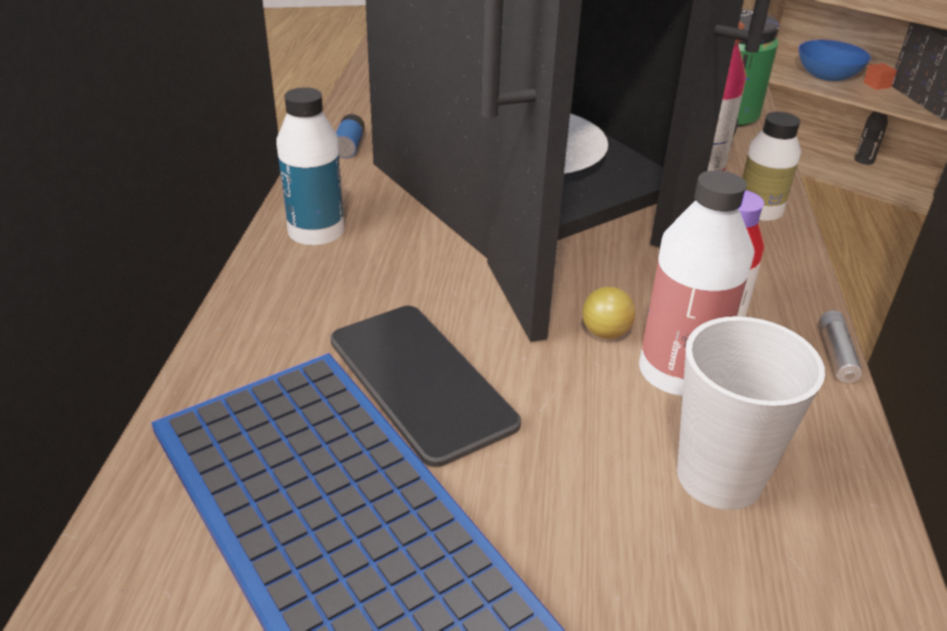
Not the pixel distance, the real one: how far is the battery at (349, 135) from the phone at (425, 385)? A rough figure will do. The distance is about 362 millimetres.
distance camera point (291, 153)
A rough figure will do. About 717 millimetres.
distance from camera to the phone at (425, 385)? A rough figure will do. I'd say 617 millimetres.
Which is the closer of the two, the bottle at (696, 276) or the battery at (349, 135)? The bottle, by the look of it.
Estimate how far from the lens point (228, 290) is. A rough figure will do. Its depth is about 713 millimetres.
From this vantage point, how far off is point (816, 137)? A rough figure will do. It's roughly 2384 millimetres from the lens.
